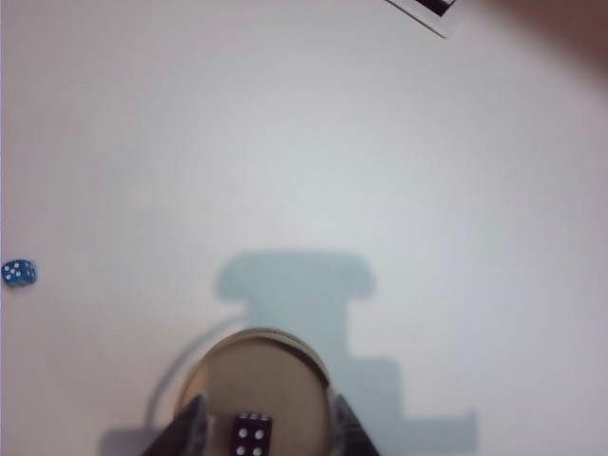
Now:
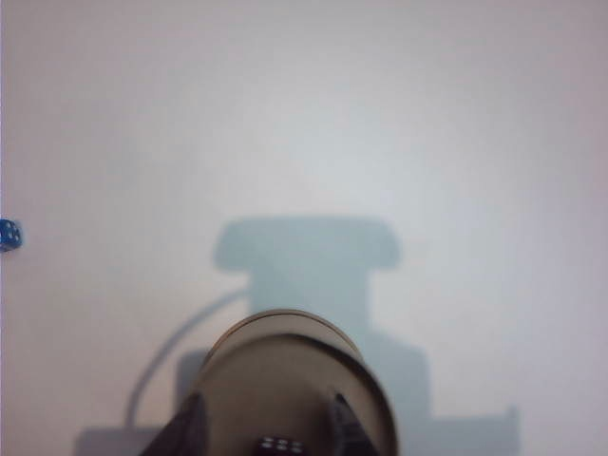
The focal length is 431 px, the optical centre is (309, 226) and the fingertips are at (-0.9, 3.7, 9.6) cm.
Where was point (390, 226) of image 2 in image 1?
[366, 260]
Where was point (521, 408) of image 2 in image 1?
[479, 412]
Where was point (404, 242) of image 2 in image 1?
[376, 274]
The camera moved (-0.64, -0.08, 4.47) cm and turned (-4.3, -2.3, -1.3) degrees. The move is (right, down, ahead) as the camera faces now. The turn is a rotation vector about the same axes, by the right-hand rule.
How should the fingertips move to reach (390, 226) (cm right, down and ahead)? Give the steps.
In image 1: (366, 260)
Lens distortion: small
Without the rotation = (366, 260) rotated by (4.3, 2.3, 1.3) degrees = (383, 229)
Disparity in x = 383 - 390 = -7 px, too small to triangulate
Estimated depth: about 21.4 cm
Right of the camera = (x - centre x) * depth / focal length = (390 - 309) * 21.4 / 431 = 4.0 cm
Down from the camera = (y - centre y) * depth / focal length = (226 - 226) * 21.4 / 431 = 0.0 cm
Offset = (right, down, depth) - fingertips = (4.0, 0.0, 21.4) - (-0.9, 3.7, 9.6) = (4.9, -3.7, 11.8) cm
Between the fingers? no
